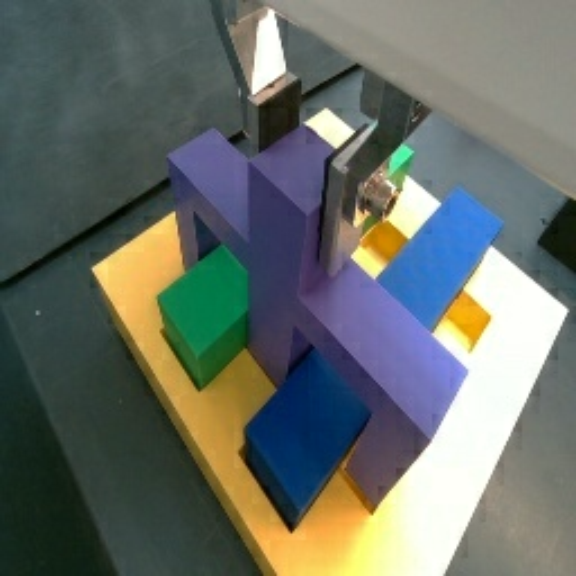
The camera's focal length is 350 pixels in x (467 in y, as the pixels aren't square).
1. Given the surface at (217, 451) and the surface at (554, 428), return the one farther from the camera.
The surface at (554, 428)
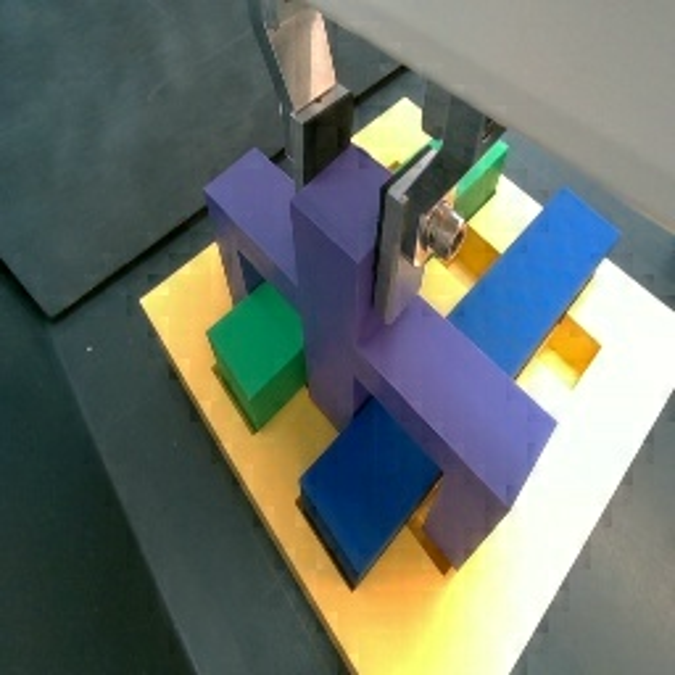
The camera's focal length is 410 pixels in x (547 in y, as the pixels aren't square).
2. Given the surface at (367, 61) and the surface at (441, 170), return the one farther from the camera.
The surface at (367, 61)
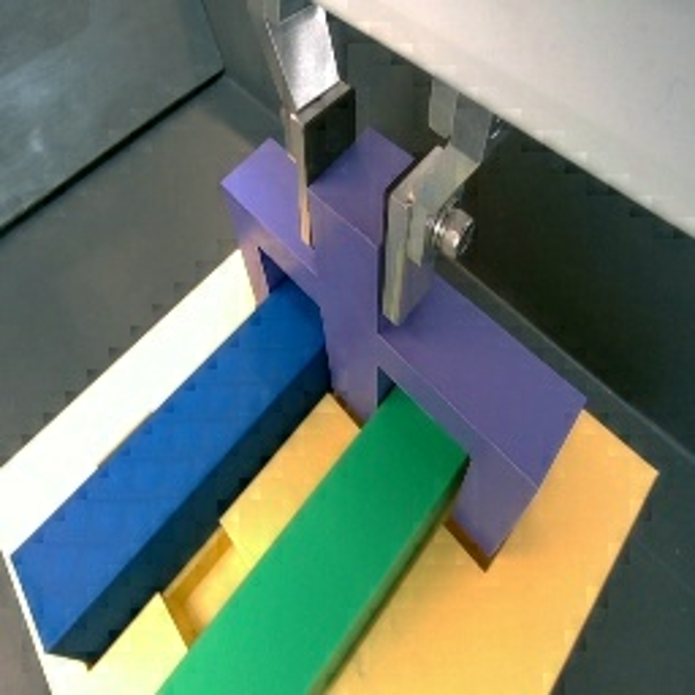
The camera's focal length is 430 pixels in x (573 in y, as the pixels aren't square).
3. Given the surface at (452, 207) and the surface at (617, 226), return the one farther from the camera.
The surface at (617, 226)
